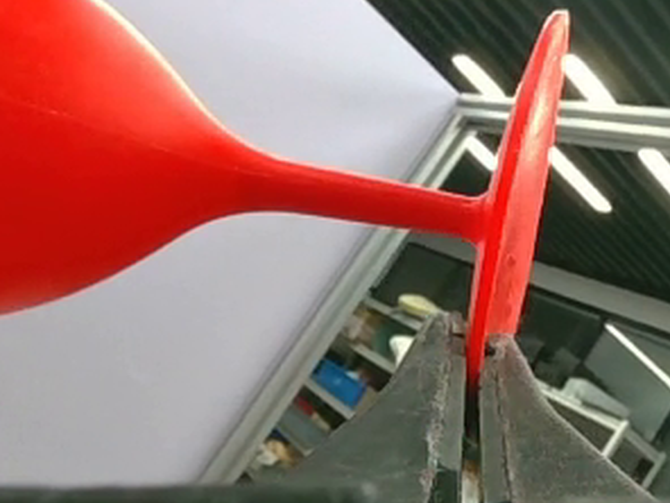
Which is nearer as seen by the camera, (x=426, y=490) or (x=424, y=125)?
(x=426, y=490)

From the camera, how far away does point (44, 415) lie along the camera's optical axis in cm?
86.9

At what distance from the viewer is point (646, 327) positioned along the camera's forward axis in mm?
4895

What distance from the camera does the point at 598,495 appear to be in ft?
0.256

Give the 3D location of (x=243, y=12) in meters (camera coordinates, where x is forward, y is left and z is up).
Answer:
(0.869, 0.086, 0.230)

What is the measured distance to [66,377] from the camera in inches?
34.24

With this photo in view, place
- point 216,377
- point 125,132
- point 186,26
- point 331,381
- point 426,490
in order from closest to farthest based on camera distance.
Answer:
point 426,490, point 125,132, point 186,26, point 216,377, point 331,381

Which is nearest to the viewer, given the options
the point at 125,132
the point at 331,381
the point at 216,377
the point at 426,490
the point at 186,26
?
the point at 426,490

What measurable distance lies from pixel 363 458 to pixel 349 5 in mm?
869

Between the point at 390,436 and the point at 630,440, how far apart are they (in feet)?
15.624

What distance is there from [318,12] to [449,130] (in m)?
0.196

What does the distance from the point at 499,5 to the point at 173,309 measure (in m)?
2.721

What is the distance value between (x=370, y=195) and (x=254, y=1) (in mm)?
765

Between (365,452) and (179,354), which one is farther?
(179,354)

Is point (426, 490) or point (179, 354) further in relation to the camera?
point (179, 354)

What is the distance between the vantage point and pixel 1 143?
147 mm

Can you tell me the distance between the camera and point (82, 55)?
0.507ft

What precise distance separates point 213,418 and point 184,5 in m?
0.411

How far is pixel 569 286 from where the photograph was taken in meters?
5.306

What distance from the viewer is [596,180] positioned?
416.9 centimetres

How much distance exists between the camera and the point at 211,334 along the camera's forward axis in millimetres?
923

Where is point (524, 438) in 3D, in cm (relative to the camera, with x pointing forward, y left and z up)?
(9.3, -2.0, -2.0)

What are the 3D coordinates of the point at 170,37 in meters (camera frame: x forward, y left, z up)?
(0.845, 0.149, 0.198)
